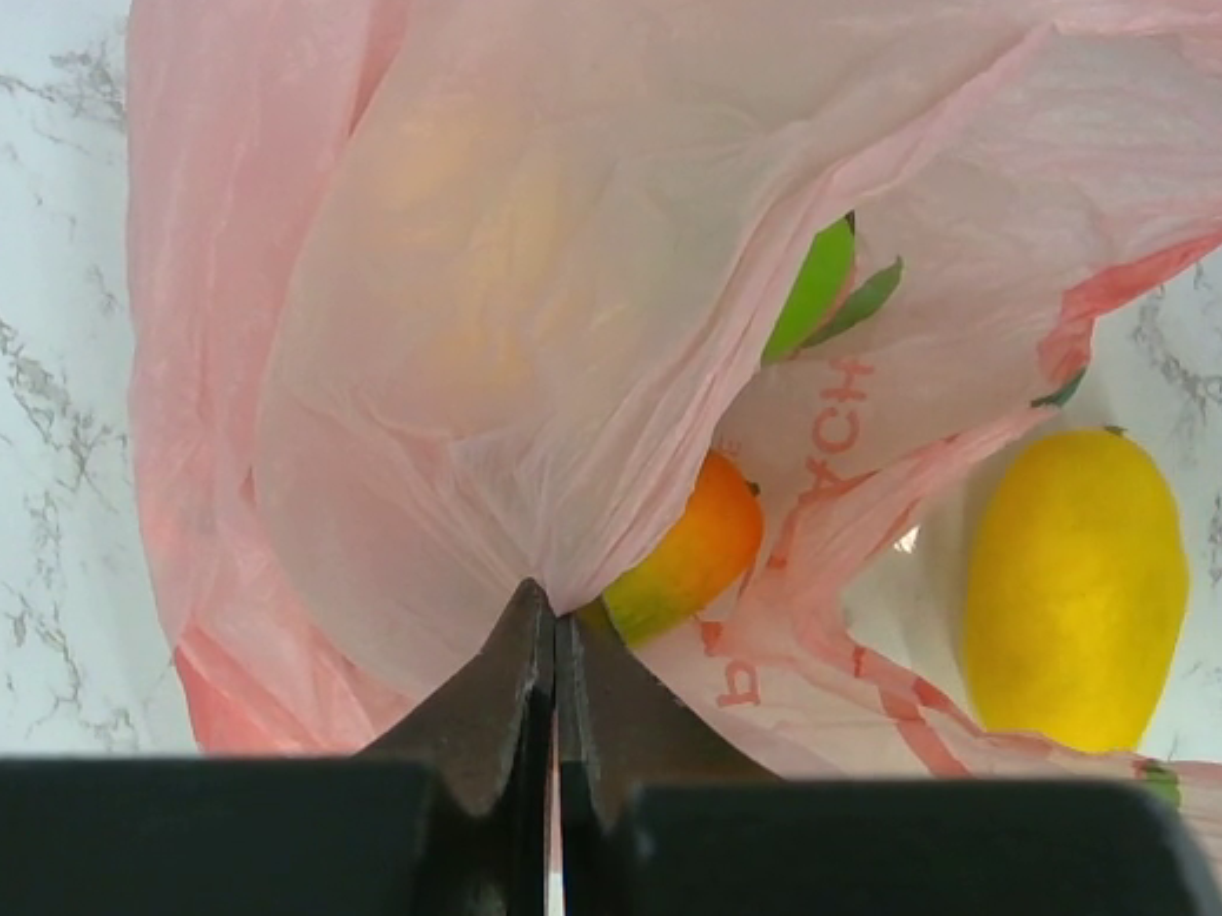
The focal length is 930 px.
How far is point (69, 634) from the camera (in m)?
0.353
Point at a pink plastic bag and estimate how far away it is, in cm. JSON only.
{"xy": [488, 177], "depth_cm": 21.8}
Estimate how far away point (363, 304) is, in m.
0.214
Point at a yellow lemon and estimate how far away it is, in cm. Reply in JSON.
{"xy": [1079, 559], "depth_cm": 28.0}
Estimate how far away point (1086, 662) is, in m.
0.279
